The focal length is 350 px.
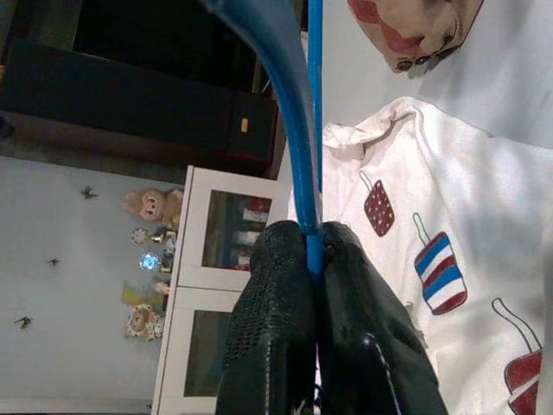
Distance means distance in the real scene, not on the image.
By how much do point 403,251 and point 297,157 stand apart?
0.744 feet

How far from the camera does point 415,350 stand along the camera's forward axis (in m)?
0.062

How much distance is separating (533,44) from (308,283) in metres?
0.205

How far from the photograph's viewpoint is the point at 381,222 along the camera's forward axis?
0.307 metres

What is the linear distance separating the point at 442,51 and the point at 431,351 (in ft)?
0.701

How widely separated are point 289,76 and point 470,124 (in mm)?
209

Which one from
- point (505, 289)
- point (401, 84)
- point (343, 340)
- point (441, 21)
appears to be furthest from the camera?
point (401, 84)

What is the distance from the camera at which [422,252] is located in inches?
9.75

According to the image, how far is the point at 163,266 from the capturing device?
1.355 meters

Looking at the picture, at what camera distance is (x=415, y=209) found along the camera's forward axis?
0.865 ft

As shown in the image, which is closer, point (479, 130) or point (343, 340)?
point (343, 340)

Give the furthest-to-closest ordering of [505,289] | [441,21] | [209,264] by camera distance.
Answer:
1. [209,264]
2. [441,21]
3. [505,289]

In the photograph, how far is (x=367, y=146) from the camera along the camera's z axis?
0.352 meters

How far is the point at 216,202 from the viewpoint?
45.57 inches

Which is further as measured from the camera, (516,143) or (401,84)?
(401,84)

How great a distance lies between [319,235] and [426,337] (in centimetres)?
18.8

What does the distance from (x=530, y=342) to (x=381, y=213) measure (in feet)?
0.532

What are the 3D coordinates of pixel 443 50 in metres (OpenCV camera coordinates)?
(0.123, -0.117, 0.263)

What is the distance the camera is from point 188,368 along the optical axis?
1.054 meters

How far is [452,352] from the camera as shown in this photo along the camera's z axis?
0.664ft

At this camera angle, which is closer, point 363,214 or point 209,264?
point 363,214

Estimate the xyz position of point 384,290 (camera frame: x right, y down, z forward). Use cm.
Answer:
(2.0, 1.7, 6.9)

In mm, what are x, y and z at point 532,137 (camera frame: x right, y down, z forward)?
(131, -36, 181)
